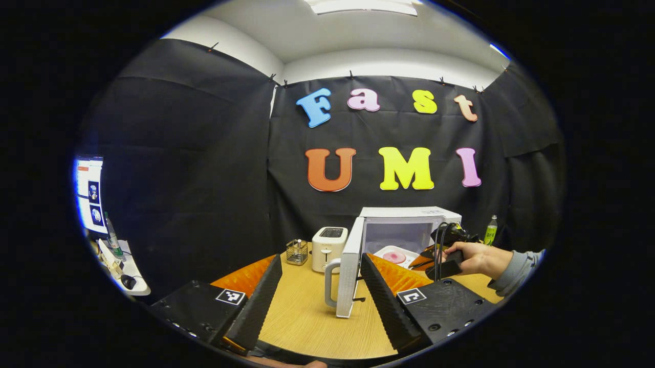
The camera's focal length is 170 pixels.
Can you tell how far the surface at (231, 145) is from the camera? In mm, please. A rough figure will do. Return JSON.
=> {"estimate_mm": 802}
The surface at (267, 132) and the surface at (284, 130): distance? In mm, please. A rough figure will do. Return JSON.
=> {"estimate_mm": 119}
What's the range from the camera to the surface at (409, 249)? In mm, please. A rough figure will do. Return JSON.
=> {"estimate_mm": 591}
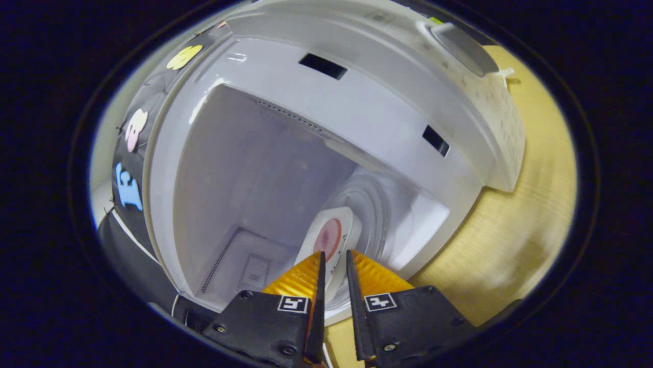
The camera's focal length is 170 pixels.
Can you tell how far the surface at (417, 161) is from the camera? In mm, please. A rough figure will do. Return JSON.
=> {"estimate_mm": 79}
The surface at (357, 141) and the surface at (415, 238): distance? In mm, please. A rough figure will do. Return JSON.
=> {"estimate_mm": 103}
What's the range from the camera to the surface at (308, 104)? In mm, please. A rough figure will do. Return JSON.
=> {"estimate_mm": 63}
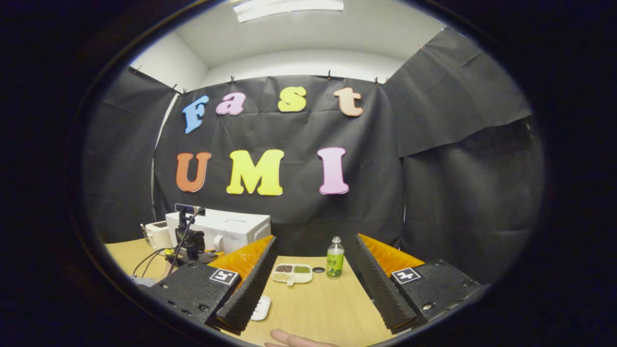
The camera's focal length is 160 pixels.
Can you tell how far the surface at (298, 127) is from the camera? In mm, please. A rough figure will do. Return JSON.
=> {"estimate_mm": 892}
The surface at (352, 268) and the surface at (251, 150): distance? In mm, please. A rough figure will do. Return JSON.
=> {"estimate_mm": 1017}
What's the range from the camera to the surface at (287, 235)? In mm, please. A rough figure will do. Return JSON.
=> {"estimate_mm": 783}
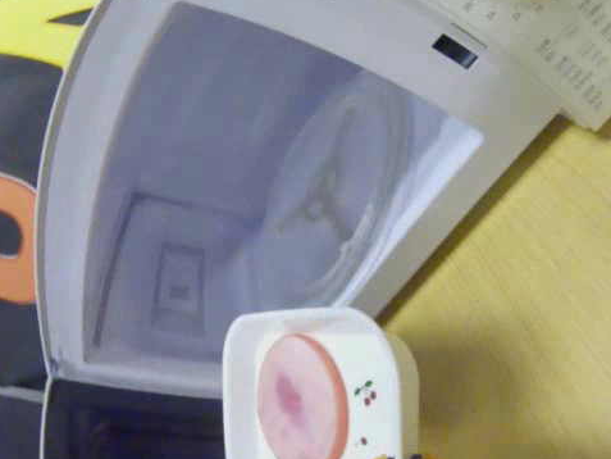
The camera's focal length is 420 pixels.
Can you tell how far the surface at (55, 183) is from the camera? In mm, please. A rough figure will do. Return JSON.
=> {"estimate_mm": 158}
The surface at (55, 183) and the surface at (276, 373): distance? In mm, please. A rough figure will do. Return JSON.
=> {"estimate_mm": 152}
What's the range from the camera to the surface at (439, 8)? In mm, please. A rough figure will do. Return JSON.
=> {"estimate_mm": 129}
